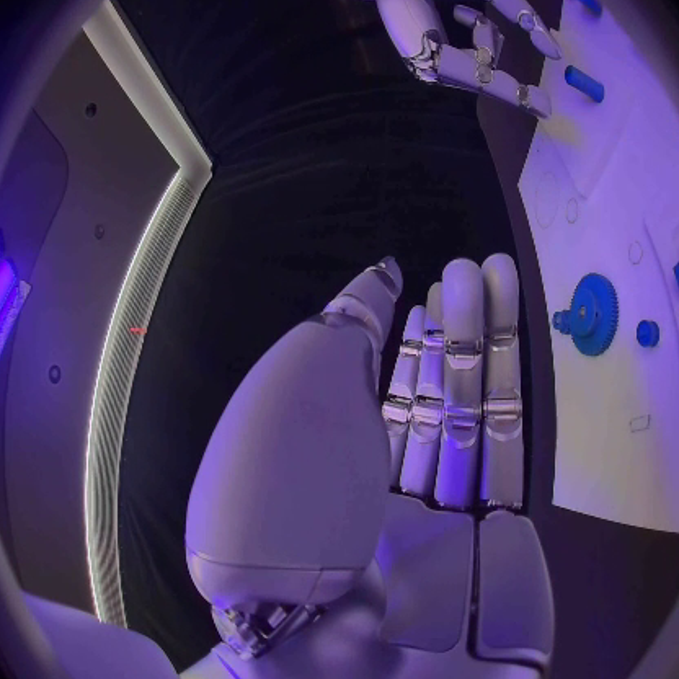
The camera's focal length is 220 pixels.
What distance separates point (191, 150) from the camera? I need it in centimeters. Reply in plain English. Point (191, 150) is at a depth of 135.7 centimeters.
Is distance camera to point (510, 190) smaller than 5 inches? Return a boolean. false
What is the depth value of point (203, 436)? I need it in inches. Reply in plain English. In camera coordinates, point (203, 436) has a depth of 32.6 inches.
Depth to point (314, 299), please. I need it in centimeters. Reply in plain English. Point (314, 299) is at a depth of 79.3 centimeters.
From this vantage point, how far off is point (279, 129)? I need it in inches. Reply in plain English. From the viewpoint of this photo, point (279, 129) is 46.8 inches away.
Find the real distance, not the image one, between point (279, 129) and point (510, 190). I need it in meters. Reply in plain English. A string stretched from point (279, 129) to point (510, 190) would measure 1.418 meters.
